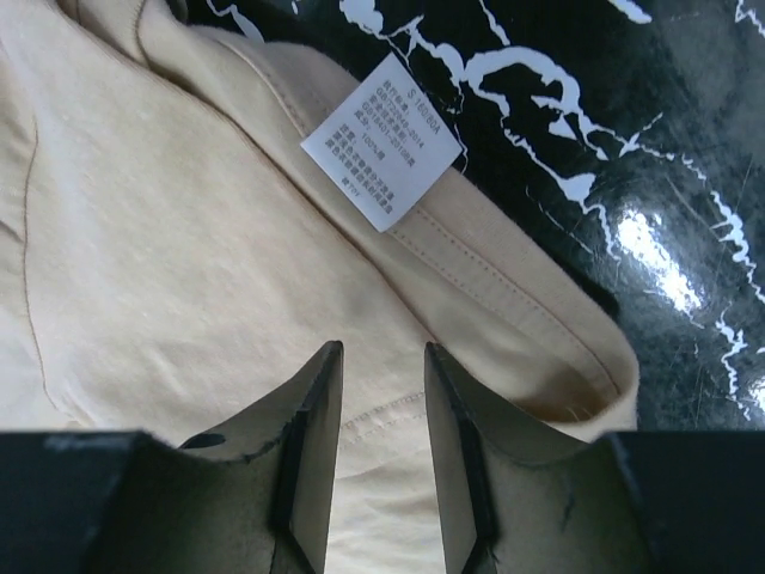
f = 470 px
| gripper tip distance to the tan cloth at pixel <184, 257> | 8 centimeters |
